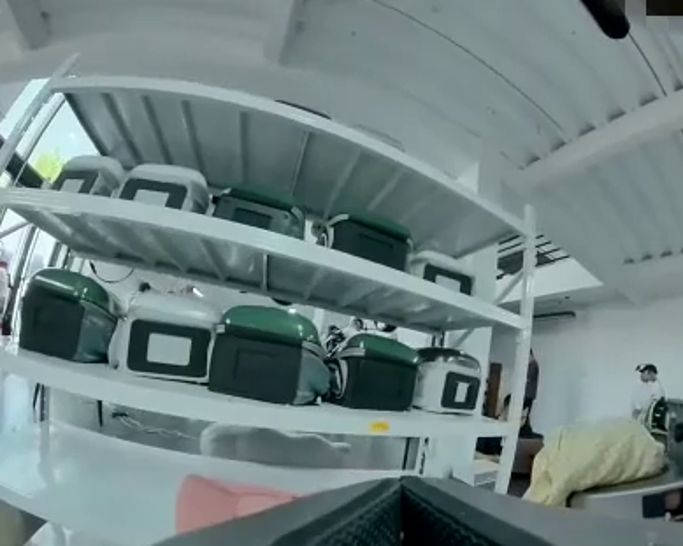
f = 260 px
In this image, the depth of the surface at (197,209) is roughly 878 millimetres.
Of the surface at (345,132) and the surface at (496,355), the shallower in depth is the surface at (345,132).
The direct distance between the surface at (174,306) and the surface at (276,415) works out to 438 millimetres.
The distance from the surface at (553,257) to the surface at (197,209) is 4545 millimetres.
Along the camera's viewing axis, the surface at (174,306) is 731 millimetres out.
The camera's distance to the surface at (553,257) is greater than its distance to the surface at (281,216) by 2538 millimetres.
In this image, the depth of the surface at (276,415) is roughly 568 millimetres.
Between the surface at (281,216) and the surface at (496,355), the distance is 4656 millimetres.
